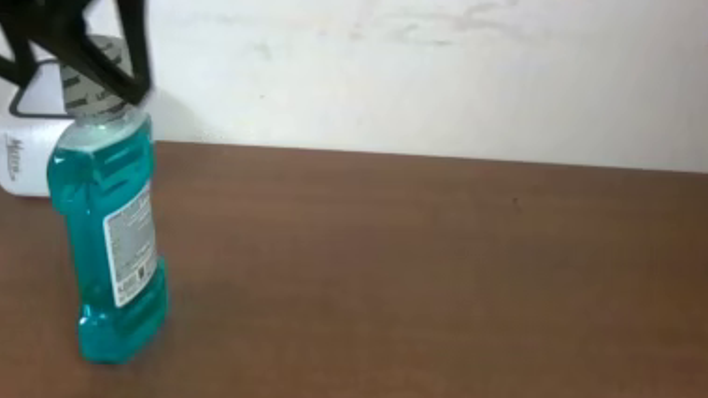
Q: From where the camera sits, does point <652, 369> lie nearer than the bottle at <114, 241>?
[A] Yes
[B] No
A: [B]
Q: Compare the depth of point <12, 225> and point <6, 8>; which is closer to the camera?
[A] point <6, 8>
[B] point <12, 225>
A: [A]
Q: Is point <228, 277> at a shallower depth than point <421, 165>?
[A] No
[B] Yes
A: [B]
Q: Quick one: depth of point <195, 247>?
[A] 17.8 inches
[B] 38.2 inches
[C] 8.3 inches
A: [A]
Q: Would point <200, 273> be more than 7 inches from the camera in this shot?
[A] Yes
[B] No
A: [A]
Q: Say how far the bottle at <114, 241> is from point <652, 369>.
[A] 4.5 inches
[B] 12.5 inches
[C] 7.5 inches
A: [B]
